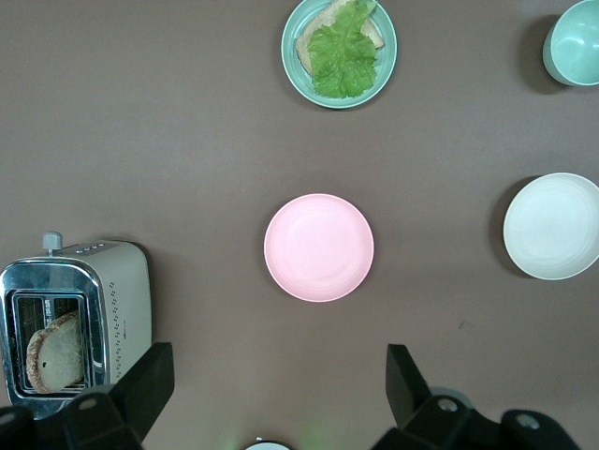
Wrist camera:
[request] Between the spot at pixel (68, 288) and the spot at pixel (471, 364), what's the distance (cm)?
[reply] The distance separating the spot at pixel (68, 288) and the spot at pixel (471, 364) is roughly 72.0 centimetres.
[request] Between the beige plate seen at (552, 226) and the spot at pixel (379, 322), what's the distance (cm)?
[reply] The distance separating the beige plate seen at (552, 226) and the spot at pixel (379, 322) is roughly 36.8 centimetres.
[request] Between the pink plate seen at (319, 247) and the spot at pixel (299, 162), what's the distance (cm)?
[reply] The distance separating the pink plate seen at (319, 247) and the spot at pixel (299, 162) is roughly 16.1 centimetres.
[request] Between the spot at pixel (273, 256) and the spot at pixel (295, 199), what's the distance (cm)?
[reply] The distance separating the spot at pixel (273, 256) and the spot at pixel (295, 199) is roughly 11.2 centimetres.
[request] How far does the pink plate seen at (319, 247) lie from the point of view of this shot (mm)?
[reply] The pink plate seen at (319, 247) is at a depth of 678 millimetres.
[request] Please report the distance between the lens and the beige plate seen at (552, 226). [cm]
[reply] The camera is separated from the beige plate seen at (552, 226) by 67.0 centimetres.
